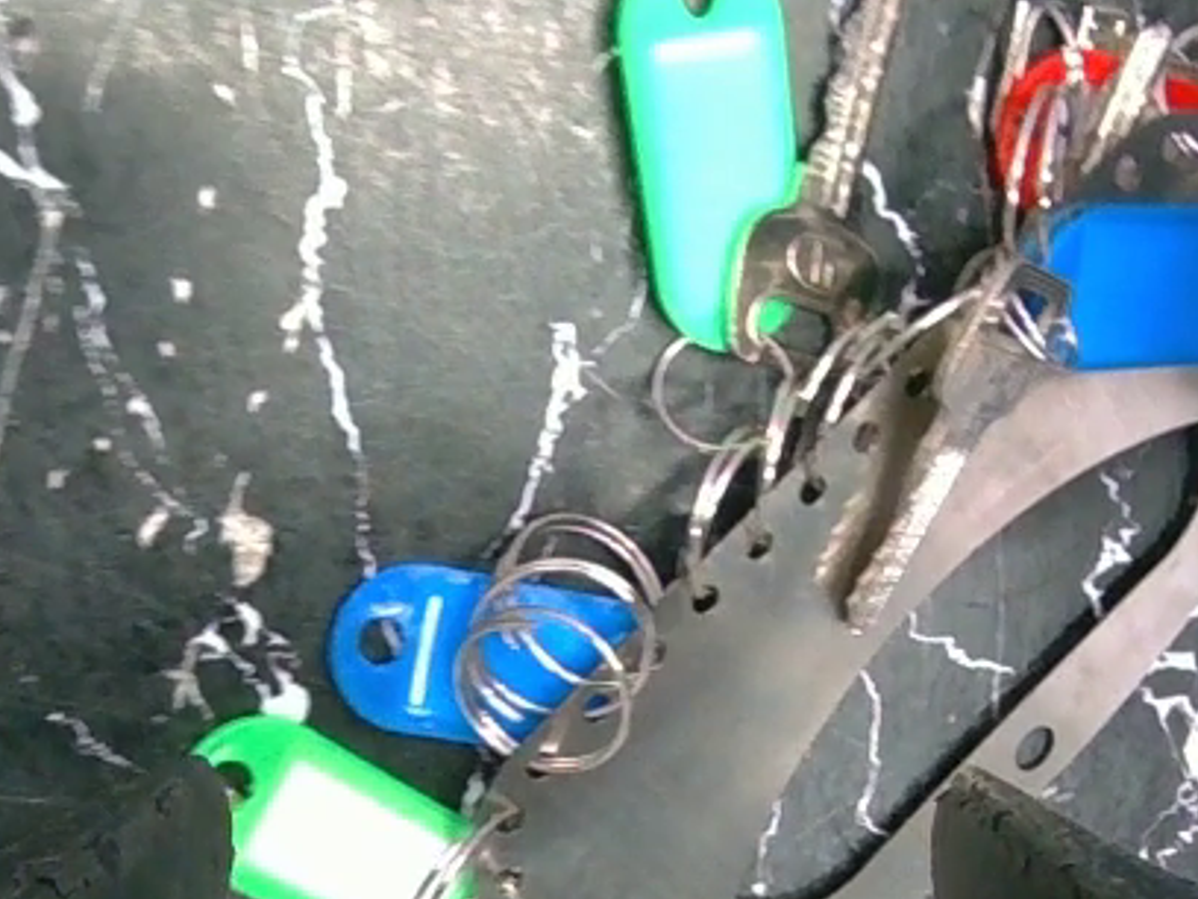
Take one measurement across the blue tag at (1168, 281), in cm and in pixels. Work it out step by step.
Actual size ≈ 2.2 cm
Edges: (1168, 204), (1168, 365)
Apparent size = 365 - 204 = 161 px
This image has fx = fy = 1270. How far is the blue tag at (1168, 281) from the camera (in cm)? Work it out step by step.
Distance from the camera = focal length * actual size / apparent size = 1270 * 2.2 / 161 = 17.4 cm
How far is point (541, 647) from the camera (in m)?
0.163
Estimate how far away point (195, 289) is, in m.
0.144
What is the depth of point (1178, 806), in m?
0.225
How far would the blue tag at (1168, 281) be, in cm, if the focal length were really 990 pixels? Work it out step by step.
Distance from the camera = focal length * actual size / apparent size = 990 * 2.2 / 161 = 13.5 cm
